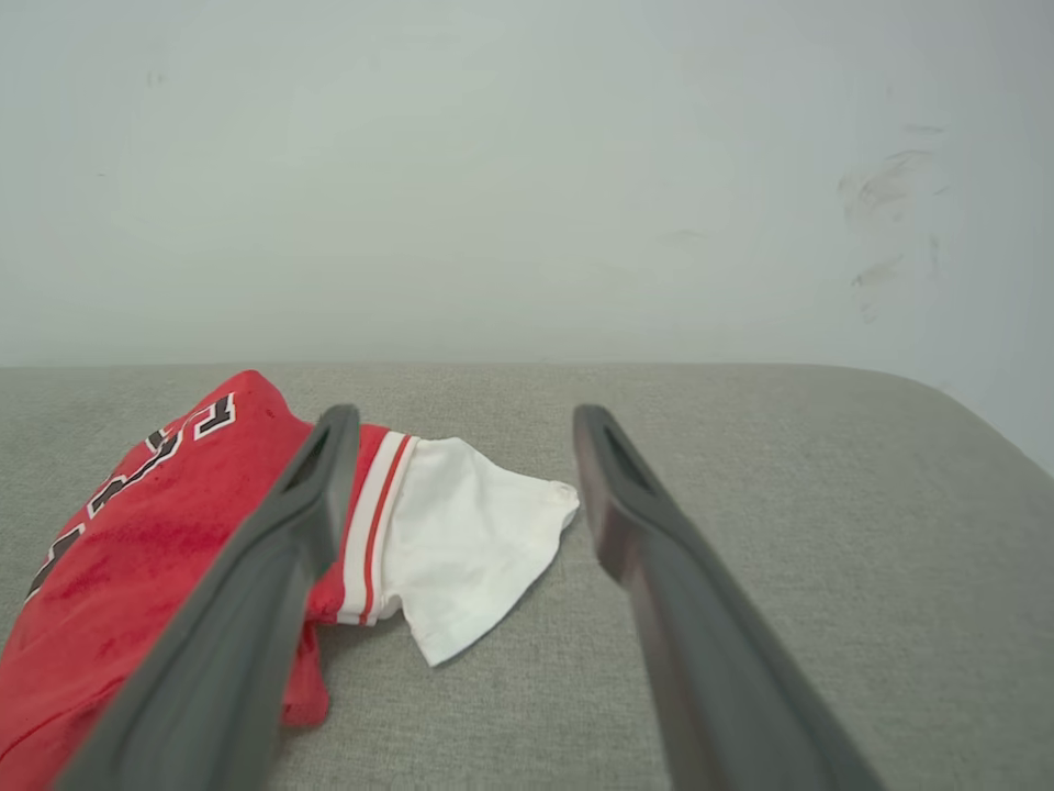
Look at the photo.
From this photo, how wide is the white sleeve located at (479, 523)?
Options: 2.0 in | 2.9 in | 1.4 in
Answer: 2.9 in
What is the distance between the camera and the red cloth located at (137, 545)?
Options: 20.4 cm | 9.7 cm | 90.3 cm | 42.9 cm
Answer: 20.4 cm
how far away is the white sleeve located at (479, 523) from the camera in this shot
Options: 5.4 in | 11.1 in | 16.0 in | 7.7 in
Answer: 11.1 in
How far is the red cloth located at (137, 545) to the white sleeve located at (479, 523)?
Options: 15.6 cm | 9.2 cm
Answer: 15.6 cm
